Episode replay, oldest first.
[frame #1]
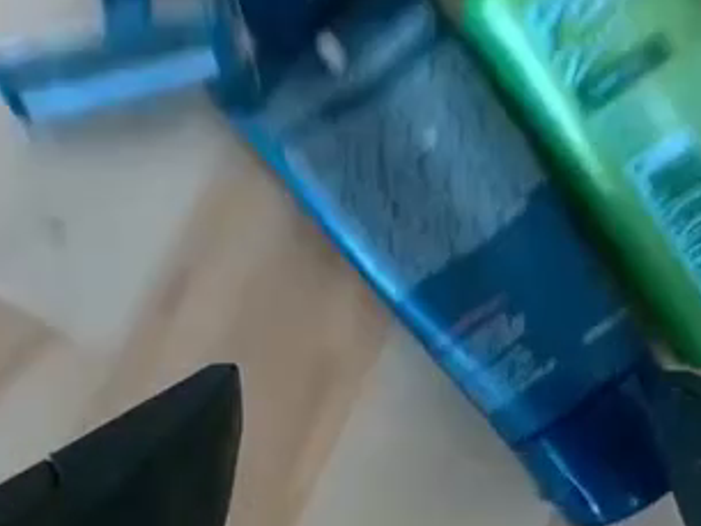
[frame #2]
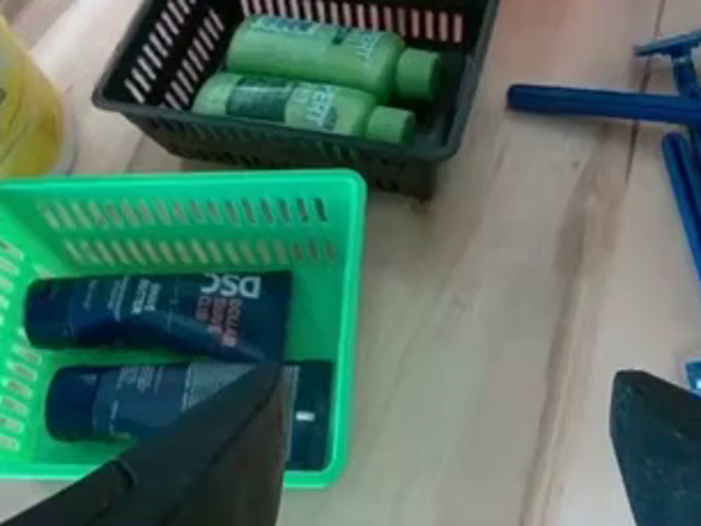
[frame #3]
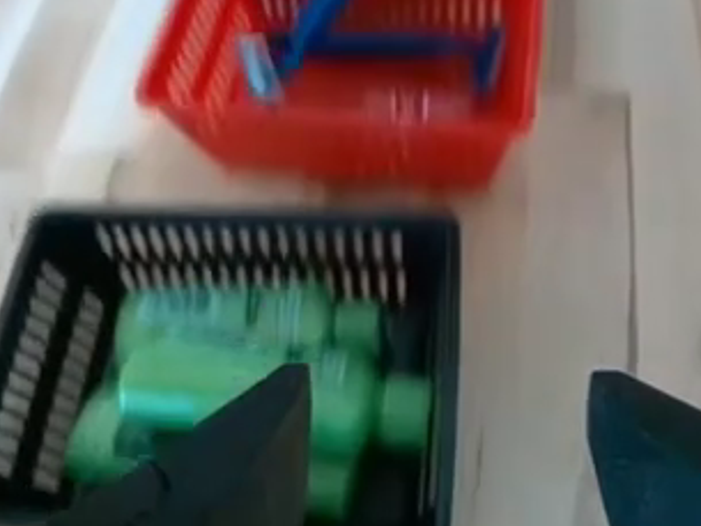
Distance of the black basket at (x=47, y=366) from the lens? 27.4 cm
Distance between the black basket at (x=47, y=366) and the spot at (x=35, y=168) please 12.3 cm
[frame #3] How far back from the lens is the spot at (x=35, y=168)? 35.8 cm
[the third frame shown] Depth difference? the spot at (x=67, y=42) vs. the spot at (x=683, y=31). 6.0 cm
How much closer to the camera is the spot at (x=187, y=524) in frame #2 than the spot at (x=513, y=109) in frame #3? 21.0 cm
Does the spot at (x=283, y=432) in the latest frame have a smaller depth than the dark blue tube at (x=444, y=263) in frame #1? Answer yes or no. Yes
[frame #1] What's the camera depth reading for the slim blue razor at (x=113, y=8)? 13.1 cm
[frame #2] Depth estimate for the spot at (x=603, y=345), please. 28.2 cm
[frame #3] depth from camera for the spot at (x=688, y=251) 28.7 cm
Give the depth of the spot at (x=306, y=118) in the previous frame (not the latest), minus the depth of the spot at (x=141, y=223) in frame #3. 4.2 cm
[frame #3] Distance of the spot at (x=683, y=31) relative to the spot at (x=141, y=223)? 25.4 cm
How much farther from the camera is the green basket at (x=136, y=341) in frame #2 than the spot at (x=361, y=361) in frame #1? 16.0 cm
